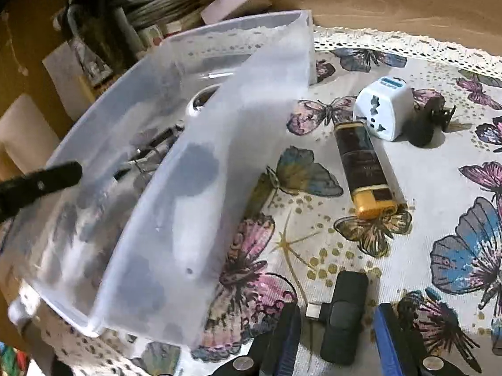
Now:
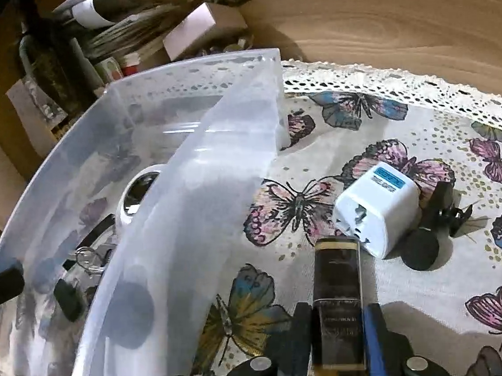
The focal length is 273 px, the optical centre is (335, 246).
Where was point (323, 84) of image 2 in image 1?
[339, 44]
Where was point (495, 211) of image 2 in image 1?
[477, 121]
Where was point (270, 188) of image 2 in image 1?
[305, 104]
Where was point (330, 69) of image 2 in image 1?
[344, 32]
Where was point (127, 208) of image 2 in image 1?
[196, 108]
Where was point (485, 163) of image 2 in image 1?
[468, 92]
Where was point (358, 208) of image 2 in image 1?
[373, 99]
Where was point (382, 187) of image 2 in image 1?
[388, 87]
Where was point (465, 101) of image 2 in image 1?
[452, 54]
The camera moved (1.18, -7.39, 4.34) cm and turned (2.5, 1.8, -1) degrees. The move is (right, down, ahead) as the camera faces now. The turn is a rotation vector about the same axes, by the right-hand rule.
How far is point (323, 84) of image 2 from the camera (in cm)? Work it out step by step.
Same point in image 1: (339, 44)
Lens distortion: too large to triangulate
Depth by eye ≈ 22.2 cm
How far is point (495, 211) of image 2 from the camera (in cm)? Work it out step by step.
Same point in image 1: (477, 121)
Lens distortion: too large to triangulate
Depth by eye ≈ 15.8 cm
